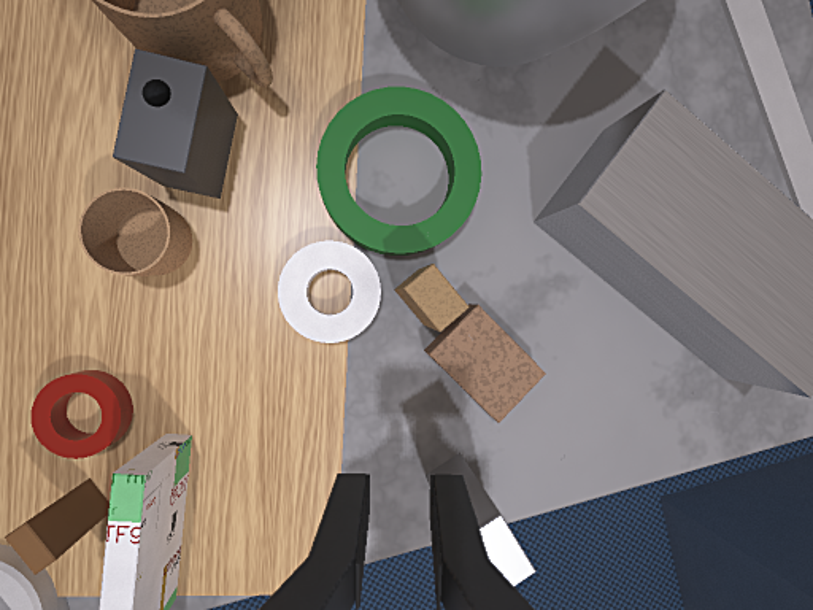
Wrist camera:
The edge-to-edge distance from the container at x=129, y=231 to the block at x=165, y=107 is 1.2 cm.
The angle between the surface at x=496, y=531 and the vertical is 89°.
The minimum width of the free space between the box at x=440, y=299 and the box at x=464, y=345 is 1.1 cm.
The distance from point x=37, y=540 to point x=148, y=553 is 5.9 cm.
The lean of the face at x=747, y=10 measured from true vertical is 90°.
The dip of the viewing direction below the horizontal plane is 84°.
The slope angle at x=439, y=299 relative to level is 0°.
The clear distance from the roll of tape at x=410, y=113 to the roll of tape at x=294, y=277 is 0.4 cm.
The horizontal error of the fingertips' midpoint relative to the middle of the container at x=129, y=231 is 17.3 cm.
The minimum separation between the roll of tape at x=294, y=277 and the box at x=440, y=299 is 1.1 cm.
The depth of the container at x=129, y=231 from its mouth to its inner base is 4.3 cm.
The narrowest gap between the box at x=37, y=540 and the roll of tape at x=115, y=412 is 1.9 cm.
